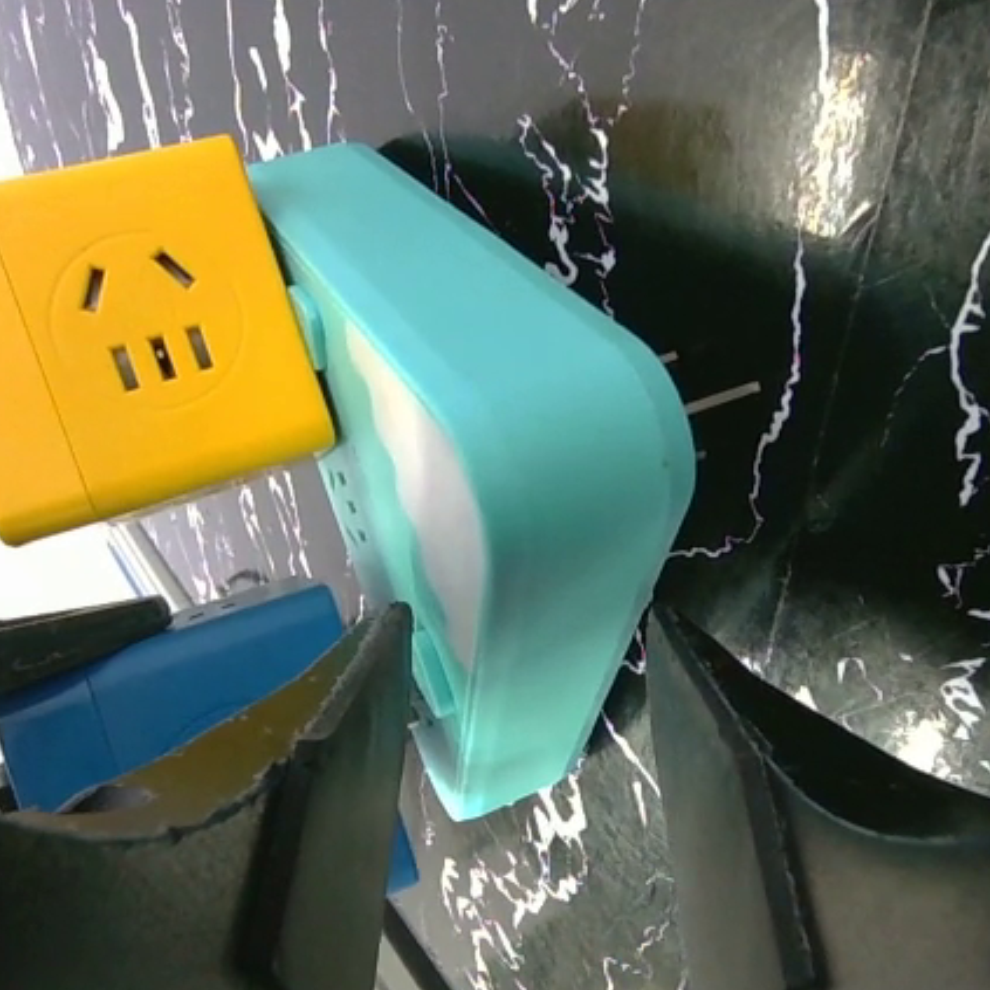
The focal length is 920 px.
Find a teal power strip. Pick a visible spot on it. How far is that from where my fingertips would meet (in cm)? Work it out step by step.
Where the fingertips would meet: pixel (527, 623), depth ≈ 14.9 cm
Teal power strip: pixel (511, 469), depth ≈ 11.0 cm
Ahead = object depth - fingertip depth = 11.0 - 14.9 = -3.9 cm
Right of the fingertips ≈ -0.1 cm
Down from the fingertips ≈ -2.3 cm
Total distance = √(ahead² + right² + down²) = √((-3.9)² + (-0.1)² + (-2.3)²) = 4.5 cm
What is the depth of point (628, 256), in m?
0.150
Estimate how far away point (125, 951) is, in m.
0.053
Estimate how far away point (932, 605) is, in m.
0.123
